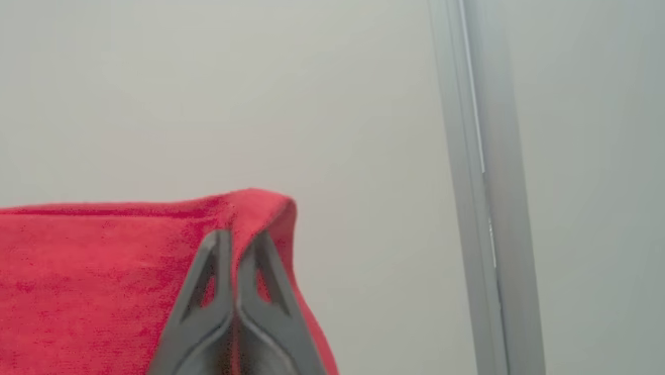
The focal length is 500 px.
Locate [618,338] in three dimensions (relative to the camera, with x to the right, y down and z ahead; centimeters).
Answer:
(26.4, 14.2, 52.3)

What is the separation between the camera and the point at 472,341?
52.4 centimetres

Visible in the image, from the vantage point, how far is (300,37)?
50.6cm

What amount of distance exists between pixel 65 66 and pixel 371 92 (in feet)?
1.10

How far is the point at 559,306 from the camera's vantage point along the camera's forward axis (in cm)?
52.0

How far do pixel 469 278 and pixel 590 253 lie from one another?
109mm

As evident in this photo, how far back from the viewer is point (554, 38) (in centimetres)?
49.8

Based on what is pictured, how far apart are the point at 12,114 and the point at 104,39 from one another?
142 millimetres

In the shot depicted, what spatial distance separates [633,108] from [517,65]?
0.11 meters

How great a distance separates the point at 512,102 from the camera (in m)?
0.50

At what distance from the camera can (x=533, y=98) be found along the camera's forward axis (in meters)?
0.50

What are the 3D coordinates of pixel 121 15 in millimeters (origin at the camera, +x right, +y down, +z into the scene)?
(-226, -186, 509)

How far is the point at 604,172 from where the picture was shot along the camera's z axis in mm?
506

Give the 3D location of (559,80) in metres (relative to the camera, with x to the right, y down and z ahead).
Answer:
(0.201, -0.096, 0.501)

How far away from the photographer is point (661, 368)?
526 mm

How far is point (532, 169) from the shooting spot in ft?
1.66

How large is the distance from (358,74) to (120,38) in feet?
0.84

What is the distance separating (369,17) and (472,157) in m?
0.17
